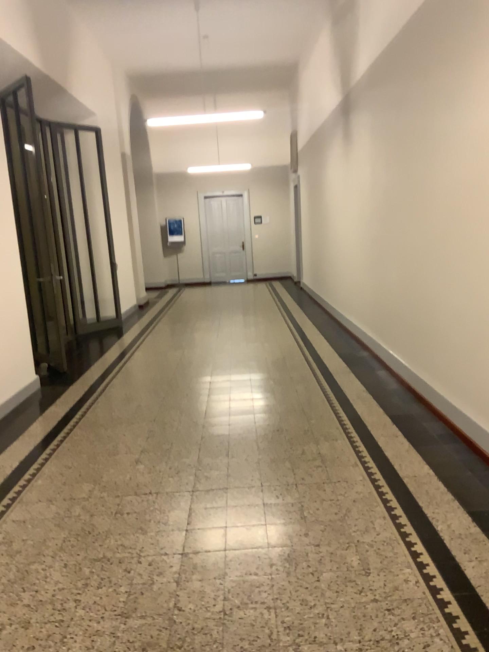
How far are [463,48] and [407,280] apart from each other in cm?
182

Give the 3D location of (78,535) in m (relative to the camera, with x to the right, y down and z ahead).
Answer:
(-0.83, 1.09, 2.71)

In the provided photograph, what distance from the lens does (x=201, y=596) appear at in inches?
87.0

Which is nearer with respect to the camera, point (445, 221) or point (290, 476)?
point (290, 476)

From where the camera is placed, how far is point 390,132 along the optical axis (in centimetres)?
484

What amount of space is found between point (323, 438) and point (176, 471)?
1070 mm

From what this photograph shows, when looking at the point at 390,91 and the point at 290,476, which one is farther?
the point at 390,91

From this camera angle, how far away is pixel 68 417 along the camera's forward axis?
4590mm

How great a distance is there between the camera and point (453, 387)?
3.70m

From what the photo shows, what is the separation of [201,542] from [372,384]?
8.65 ft

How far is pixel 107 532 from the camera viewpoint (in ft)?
8.91

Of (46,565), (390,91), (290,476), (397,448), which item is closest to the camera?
(46,565)

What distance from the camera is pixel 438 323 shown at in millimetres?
3865

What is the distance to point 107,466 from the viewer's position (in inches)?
137

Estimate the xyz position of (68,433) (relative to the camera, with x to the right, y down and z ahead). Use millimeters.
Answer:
(-1351, 883, 4164)

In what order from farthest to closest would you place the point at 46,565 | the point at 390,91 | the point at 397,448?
the point at 390,91
the point at 397,448
the point at 46,565

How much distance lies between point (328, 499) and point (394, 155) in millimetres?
3150

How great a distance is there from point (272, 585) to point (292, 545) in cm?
30

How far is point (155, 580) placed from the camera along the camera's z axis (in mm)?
2320

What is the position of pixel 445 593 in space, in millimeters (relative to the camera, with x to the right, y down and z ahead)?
(795, 1079, 2115)

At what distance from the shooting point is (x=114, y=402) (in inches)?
192

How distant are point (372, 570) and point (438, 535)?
0.41 metres
